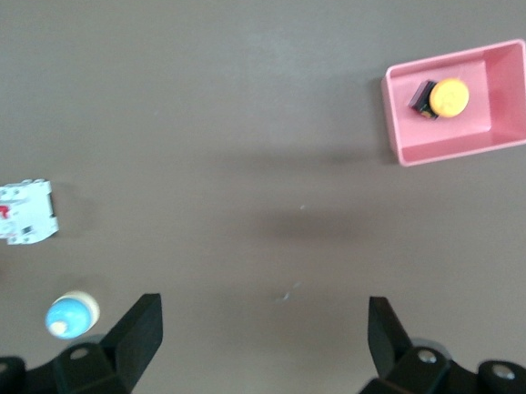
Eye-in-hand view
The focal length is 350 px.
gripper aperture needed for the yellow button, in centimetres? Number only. 3.9
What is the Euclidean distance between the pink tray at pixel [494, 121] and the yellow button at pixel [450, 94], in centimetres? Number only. 11.8
